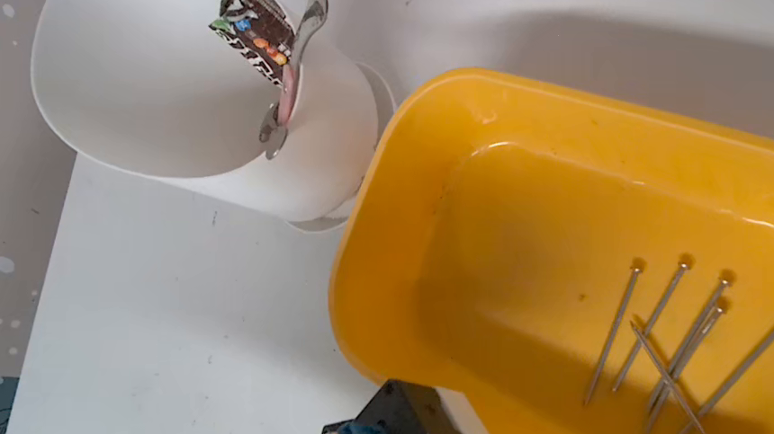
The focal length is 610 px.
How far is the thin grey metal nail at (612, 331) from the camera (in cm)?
30.3
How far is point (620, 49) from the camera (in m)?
0.349
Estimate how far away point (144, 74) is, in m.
0.355
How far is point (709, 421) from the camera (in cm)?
29.4
